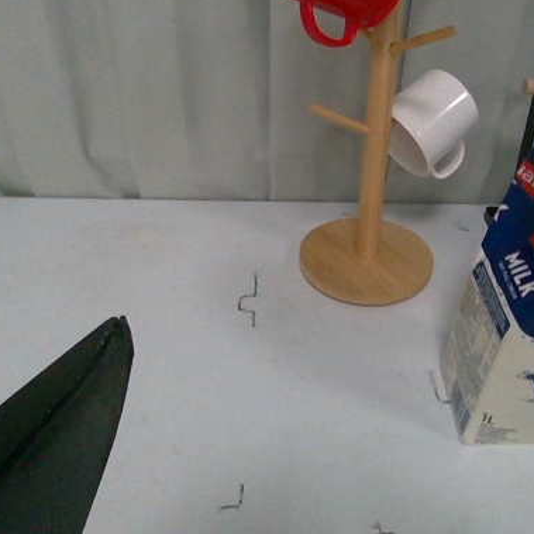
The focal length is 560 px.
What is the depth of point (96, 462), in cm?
8.7
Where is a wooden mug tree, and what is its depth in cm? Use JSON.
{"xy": [364, 259], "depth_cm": 51.7}
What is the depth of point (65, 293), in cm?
49.5
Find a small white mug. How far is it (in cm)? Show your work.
Location: (436, 112)
Edges: (412, 172), (449, 73)
Size in pixels = sqrt((449 - 412)**2 + (172 - 73)**2) = 106 px
Real size ~ 8.9 cm
Depth = focal length * real size / size in pixels = 560 * 8.9 / 106 = 47.0 cm
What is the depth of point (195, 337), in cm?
45.1
